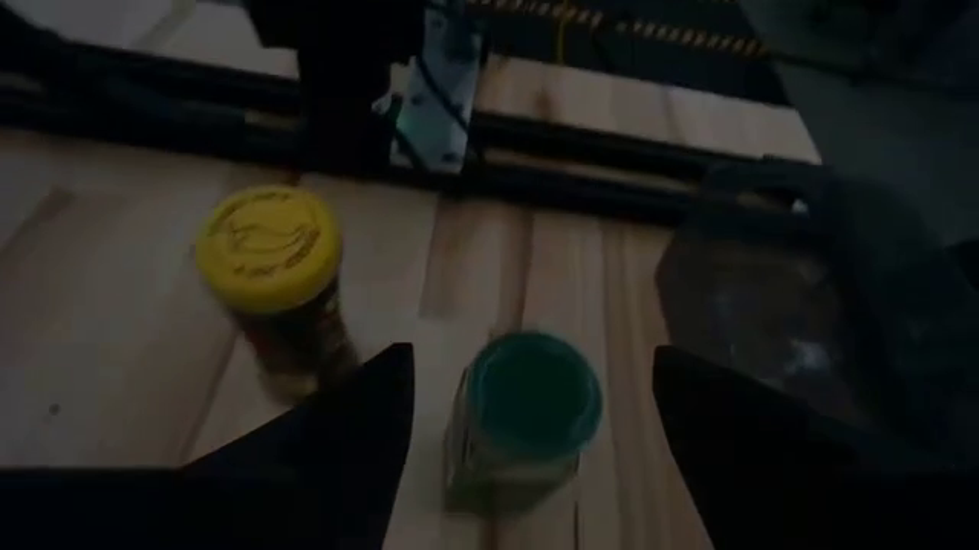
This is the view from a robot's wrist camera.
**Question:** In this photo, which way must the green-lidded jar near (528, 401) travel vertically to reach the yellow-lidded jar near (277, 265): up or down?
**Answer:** up

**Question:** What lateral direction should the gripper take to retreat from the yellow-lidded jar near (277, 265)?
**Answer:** right

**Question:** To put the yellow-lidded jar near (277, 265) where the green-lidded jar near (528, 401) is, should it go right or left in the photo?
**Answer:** right

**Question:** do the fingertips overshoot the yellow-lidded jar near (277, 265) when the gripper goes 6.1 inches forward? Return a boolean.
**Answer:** True

